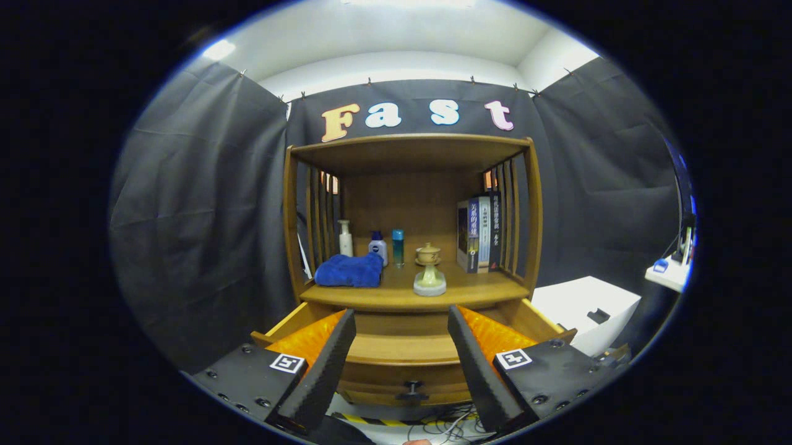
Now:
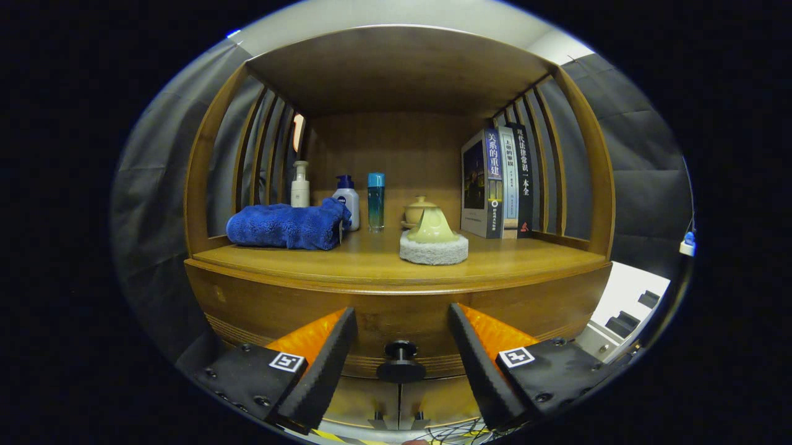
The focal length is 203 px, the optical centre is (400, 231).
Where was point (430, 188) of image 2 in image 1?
[434, 235]
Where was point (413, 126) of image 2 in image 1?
[421, 186]
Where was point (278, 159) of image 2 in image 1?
[328, 217]
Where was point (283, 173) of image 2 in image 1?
[332, 227]
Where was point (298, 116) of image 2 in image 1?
[334, 179]
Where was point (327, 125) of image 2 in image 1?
[357, 185]
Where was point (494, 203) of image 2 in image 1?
[472, 252]
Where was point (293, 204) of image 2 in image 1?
[342, 251]
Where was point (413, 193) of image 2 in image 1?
[422, 239]
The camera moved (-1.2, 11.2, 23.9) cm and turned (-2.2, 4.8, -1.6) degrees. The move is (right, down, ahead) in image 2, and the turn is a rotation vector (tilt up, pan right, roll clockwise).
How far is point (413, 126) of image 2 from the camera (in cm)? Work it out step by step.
Match in image 1: (421, 186)
Lens distortion: too large to triangulate
Depth ≈ 47.8 cm
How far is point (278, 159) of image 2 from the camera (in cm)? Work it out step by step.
Match in image 1: (328, 217)
Lens distortion: too large to triangulate
Depth ≈ 35.8 cm
